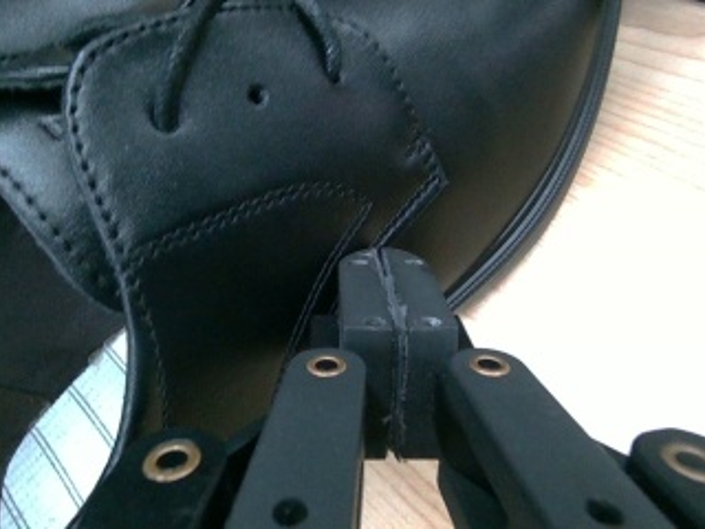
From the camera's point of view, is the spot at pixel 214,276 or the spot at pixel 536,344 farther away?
spot at pixel 536,344

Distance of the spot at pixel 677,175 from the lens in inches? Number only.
5.7

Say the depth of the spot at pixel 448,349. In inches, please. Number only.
3.1

